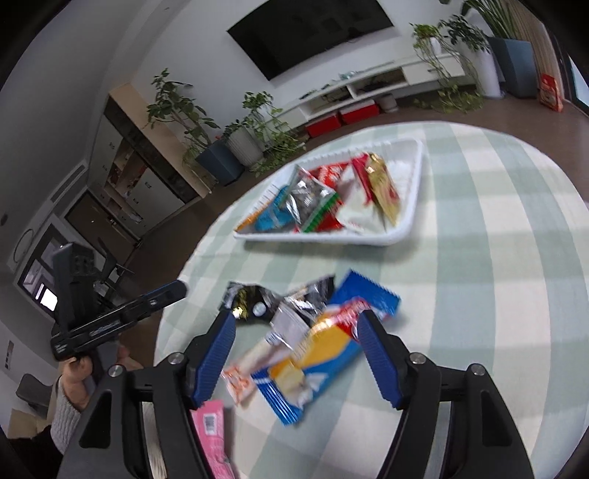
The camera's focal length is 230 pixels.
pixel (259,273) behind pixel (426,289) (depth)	14 centimetres
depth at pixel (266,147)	228 centimetres
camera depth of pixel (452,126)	28 centimetres
